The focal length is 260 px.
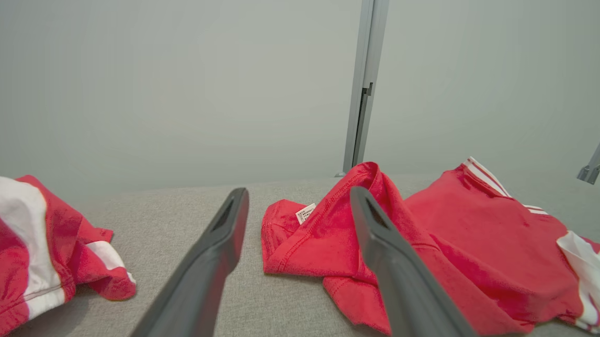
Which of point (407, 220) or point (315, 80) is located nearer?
point (407, 220)

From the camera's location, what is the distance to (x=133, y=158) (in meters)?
0.622

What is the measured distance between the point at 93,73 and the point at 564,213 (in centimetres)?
90.2

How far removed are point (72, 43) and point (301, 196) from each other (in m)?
0.555

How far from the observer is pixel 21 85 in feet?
1.649

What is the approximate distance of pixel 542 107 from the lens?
2.640ft

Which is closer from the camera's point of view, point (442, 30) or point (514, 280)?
point (514, 280)

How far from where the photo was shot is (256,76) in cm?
61.2

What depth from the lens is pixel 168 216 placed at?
352 millimetres

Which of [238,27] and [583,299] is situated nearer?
[583,299]

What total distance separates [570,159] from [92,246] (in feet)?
4.506

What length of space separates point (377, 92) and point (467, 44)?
0.935ft

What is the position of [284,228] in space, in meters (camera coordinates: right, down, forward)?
(-0.017, 0.068, 0.291)

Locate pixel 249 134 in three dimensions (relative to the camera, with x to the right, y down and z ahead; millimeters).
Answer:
(-130, -86, 667)

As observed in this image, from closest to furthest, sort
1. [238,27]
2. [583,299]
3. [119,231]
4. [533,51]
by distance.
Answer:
[583,299], [119,231], [238,27], [533,51]

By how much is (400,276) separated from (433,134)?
0.834 m

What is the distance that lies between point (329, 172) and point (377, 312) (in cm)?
57.4

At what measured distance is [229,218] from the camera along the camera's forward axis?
8.6 cm

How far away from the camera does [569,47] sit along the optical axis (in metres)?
0.728

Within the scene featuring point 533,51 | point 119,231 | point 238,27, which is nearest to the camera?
point 119,231

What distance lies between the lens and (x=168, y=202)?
38.6cm

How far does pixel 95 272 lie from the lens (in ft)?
0.718

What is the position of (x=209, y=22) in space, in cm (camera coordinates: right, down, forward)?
(-19.4, -31.3, 54.3)
